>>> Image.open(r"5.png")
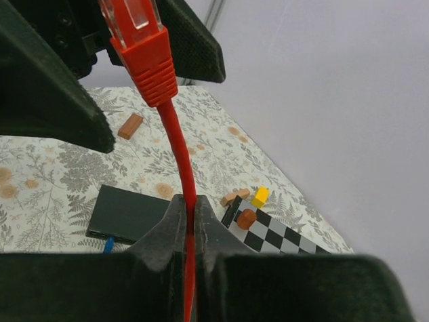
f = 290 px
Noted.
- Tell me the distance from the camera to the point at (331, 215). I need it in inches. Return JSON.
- {"result_in": 29.6}
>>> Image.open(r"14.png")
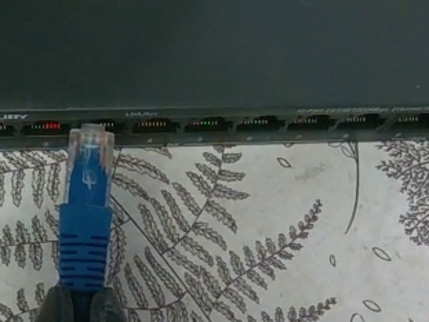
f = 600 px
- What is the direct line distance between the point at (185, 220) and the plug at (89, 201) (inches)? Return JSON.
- {"result_in": 1.6}
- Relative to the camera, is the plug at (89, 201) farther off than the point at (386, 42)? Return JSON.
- {"result": false}
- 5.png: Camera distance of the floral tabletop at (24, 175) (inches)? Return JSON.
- {"result_in": 19.7}
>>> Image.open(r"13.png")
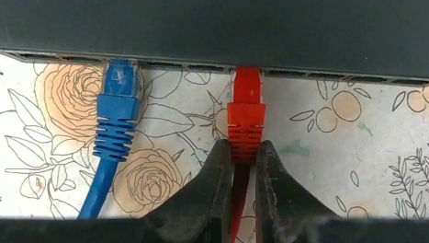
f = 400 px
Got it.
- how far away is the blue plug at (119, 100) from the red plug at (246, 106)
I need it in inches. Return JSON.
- {"result_in": 1.8}
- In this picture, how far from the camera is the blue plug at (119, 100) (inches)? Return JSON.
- {"result_in": 5.6}
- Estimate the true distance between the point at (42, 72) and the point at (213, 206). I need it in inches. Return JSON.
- {"result_in": 4.0}
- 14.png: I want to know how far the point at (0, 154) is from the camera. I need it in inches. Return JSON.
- {"result_in": 6.3}
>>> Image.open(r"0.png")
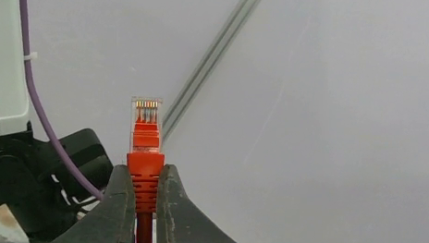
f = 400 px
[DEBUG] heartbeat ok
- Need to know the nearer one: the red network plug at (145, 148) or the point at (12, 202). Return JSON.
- {"result": "red network plug at (145, 148)"}
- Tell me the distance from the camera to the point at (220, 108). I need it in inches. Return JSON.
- {"result_in": 38.7}
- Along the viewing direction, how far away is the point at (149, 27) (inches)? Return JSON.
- {"result_in": 33.2}
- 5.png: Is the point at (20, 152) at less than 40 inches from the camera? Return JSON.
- {"result": true}
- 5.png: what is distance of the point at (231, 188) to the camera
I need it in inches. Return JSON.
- {"result_in": 27.5}
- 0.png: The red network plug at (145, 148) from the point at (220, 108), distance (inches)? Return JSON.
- {"result_in": 33.3}
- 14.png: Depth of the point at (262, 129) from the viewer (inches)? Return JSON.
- {"result_in": 6.8}
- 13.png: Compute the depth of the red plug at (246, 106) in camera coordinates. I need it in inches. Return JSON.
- {"result_in": 5.3}
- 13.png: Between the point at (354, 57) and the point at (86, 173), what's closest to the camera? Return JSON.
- {"result": "point at (354, 57)"}
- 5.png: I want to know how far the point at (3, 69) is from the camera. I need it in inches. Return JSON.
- {"result_in": 3.3}
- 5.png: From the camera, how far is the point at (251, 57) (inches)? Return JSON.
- {"result_in": 32.9}
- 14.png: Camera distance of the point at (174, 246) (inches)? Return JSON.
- {"result_in": 6.4}
